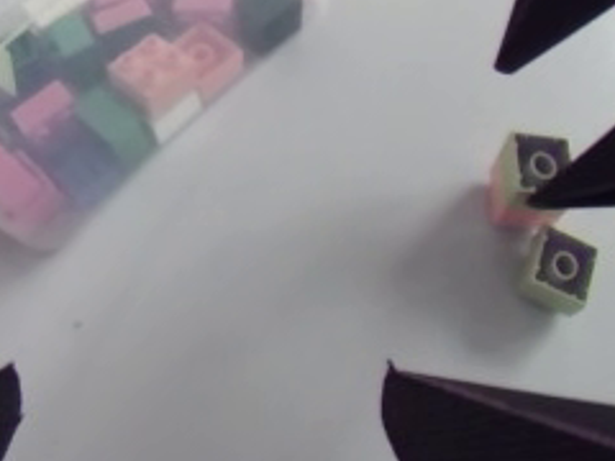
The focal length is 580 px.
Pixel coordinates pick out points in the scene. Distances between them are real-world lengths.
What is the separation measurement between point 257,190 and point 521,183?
0.130 m

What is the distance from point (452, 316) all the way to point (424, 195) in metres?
0.063

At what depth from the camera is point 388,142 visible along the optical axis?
0.304 metres

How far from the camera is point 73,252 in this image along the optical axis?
0.277 meters

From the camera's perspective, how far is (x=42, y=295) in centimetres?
26.7

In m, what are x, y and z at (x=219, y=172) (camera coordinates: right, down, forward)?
(-0.045, -0.030, 0.296)

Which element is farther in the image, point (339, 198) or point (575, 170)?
point (339, 198)

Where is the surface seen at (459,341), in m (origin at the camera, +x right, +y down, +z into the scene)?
(0.073, 0.051, 0.263)

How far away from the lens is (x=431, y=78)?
32.3cm

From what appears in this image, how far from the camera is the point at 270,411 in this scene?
249 millimetres

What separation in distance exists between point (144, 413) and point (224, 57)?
180mm

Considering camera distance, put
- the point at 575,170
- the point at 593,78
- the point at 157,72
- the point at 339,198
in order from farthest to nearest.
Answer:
the point at 593,78, the point at 339,198, the point at 157,72, the point at 575,170

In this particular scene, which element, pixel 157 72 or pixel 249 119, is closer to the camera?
pixel 157 72

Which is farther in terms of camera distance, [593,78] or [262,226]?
[593,78]

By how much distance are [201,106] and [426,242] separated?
0.137m

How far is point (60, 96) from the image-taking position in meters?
0.199

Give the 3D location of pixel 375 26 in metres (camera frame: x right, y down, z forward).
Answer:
(0.044, -0.123, 0.337)

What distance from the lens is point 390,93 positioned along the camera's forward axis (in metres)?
0.318

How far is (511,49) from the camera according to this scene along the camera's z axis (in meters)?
0.261

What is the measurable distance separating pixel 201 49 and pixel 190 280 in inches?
4.35

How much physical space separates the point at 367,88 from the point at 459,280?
0.118 metres

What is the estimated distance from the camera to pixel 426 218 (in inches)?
11.32

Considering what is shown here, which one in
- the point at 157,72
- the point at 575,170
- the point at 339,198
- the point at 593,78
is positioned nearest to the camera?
the point at 575,170
